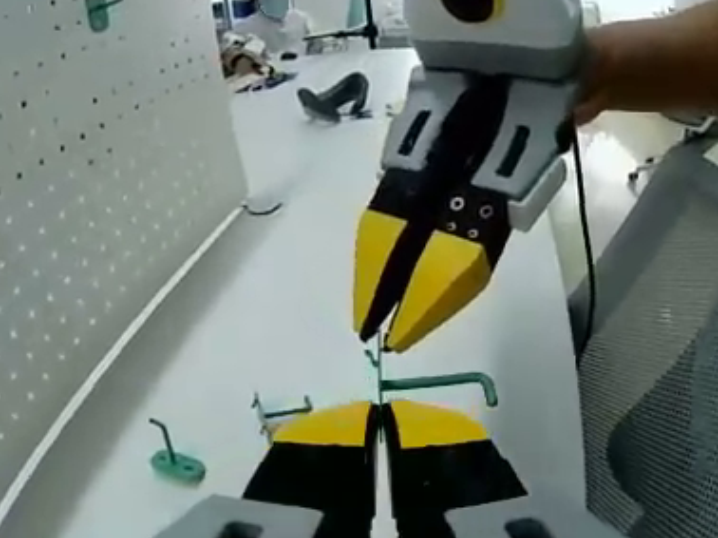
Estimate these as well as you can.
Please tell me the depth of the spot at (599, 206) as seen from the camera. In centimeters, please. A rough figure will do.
Maybe 198 cm.

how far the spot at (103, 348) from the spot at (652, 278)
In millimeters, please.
Close to 505 mm.

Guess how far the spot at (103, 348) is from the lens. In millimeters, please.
342 mm or so.

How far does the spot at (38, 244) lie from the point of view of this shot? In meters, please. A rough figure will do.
Its depth is about 0.26 m.

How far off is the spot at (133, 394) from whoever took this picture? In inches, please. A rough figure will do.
Its depth is about 13 in.

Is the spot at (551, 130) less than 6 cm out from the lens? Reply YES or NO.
NO

